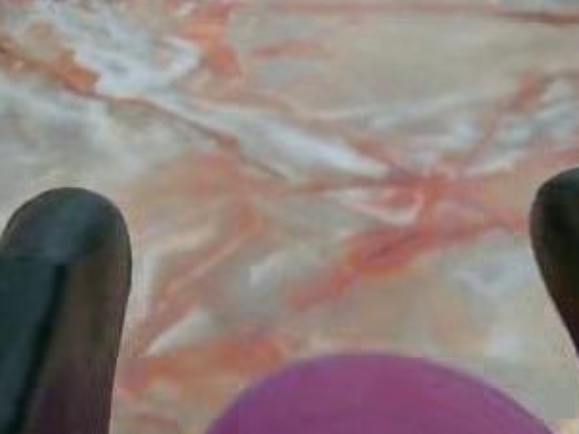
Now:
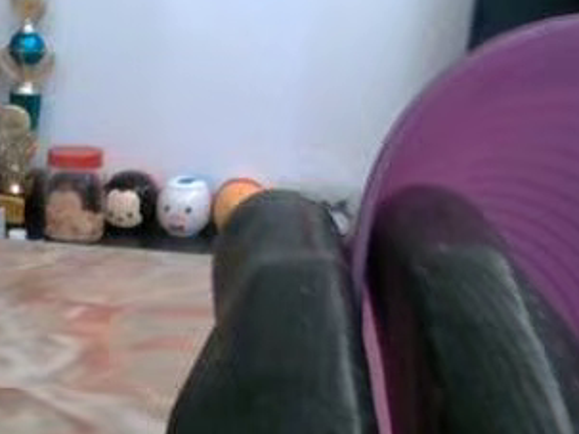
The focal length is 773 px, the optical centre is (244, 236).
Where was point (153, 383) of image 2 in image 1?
[291, 91]
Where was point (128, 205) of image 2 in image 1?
out of view
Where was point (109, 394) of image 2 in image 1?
[246, 105]
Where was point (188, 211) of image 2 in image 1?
out of view
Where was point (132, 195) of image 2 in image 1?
out of view
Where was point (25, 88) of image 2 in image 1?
out of view
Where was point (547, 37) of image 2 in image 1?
moved
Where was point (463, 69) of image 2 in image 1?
moved
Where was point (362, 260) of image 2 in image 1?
on the gripper
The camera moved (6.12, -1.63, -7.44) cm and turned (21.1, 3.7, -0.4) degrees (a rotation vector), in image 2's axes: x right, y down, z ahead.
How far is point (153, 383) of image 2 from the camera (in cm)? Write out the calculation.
Match in image 1: (291, 91)
Lens distortion: small
Without the rotation = (291, 91) rotated by (-21.1, -3.7, 0.4) degrees = (240, 379)
Disparity in x = 240 - 153 = 87 px
Pixels from centre = 240 - 244 = -4 px
Depth = (focal length · move right - pixels from centre · move ahead) / disparity = (773 · 6.12 - (-4) · (-7.44)) / 87 = (4730.76 - 29.76) / 87 = 4701 / 87 = 54.0 cm
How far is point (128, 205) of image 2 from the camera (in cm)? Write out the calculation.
Match in image 1: out of view, so can't triangulate
Depth by eye ≈ 138.8 cm
